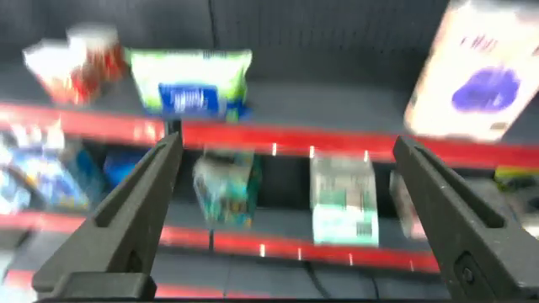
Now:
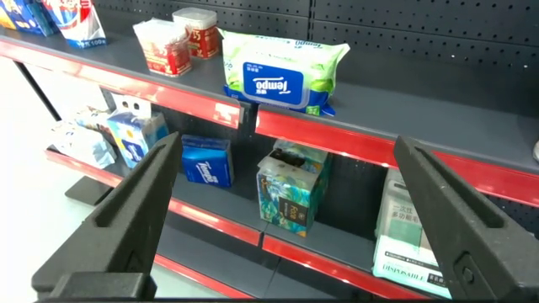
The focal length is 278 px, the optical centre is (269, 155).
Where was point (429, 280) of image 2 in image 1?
[357, 232]
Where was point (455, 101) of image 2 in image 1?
[347, 85]
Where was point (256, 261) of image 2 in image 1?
[211, 259]
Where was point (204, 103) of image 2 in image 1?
[123, 124]
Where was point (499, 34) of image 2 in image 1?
[371, 24]
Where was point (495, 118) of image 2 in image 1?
[378, 95]
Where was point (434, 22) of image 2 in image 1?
[322, 16]
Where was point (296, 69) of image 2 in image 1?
[208, 81]
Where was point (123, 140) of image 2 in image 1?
[39, 173]
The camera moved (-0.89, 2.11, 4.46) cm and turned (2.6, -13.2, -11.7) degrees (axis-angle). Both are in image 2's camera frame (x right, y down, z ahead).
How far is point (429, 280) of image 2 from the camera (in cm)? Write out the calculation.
Same point in image 1: (357, 232)
Lens distortion: small
With the camera's turn undone = (357, 232) rotated by (-2.6, 13.2, 11.7) degrees = (414, 280)
Parallax in x = 414 − 429 = -15 px
Pixels from centre = 414 − 269 = 145 px
Depth = (focal length × move right − pixels from centre × move ahead) ÷ parallax = (278 × (-0.89) − 145 × 4.46) ÷ (-15) = (-247.42 − 646.7) ÷ (-15) = -894.12 ÷ (-15) = 59.6 cm
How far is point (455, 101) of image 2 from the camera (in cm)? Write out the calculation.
Same point in image 1: (347, 85)
Lens distortion: small
With the camera's turn undone = (347, 85) rotated by (-2.6, 13.2, 11.7) degrees = (434, 117)
Parallax in x = 434 − 455 = -21 px
Pixels from centre = 434 − 269 = 165 px
Depth = (focal length × move right − pixels from centre × move ahead) ÷ parallax = (278 × (-0.89) − 165 × 4.46) ÷ (-21) = (-247.42 − 735.9) ÷ (-21) = -983.32 ÷ (-21) = 46.8 cm
